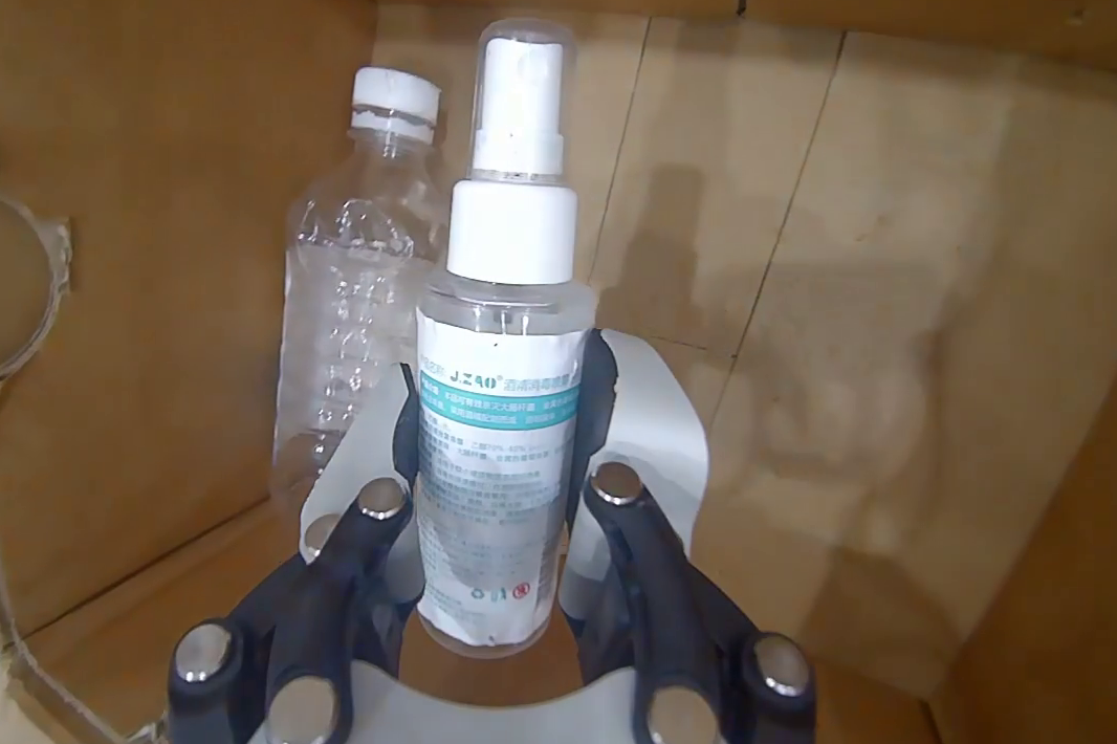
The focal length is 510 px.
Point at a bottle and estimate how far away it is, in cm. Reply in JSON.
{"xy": [503, 320], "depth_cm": 10.1}
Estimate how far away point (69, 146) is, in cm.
12.5
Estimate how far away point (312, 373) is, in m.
0.19
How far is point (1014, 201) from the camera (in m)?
0.14
